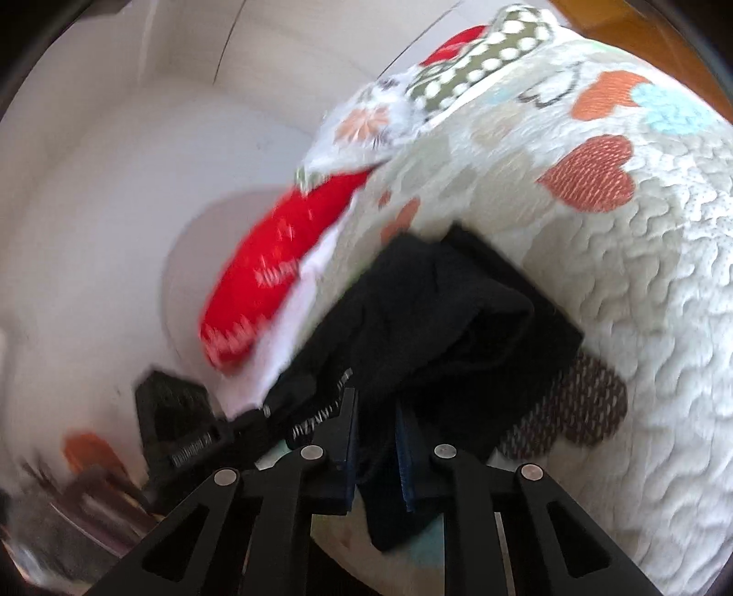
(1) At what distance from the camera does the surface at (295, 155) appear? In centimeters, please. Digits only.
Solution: 200.2
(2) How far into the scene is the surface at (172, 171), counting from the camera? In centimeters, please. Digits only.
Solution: 140.5
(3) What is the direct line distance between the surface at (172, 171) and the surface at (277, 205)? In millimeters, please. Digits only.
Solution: 1375
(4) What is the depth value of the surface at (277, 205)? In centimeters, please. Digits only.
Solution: 84.9
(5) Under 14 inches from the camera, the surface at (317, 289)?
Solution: no
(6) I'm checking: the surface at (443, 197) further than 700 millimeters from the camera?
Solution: no
